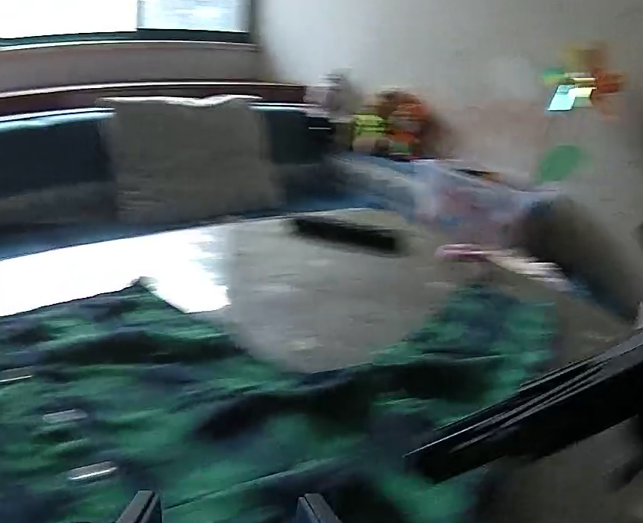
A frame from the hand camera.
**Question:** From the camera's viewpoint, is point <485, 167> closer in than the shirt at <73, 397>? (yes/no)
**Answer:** No

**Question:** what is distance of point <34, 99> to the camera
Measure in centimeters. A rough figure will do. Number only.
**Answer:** 204

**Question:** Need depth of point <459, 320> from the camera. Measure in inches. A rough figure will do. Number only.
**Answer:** 22

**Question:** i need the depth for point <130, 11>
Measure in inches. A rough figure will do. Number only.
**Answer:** 101

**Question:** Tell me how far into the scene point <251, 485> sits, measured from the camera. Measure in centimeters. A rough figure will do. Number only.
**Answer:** 29

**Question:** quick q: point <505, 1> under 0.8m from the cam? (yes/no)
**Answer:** No

